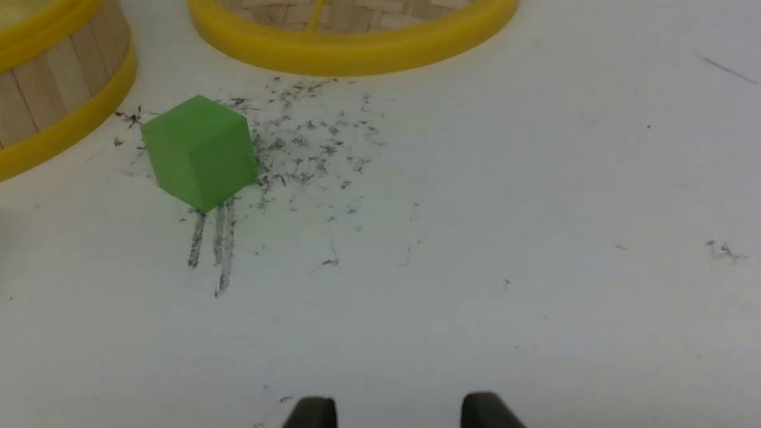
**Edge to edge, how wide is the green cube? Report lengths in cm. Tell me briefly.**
Close to 5.0 cm.

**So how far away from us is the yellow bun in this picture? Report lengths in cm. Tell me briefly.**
37.7 cm.

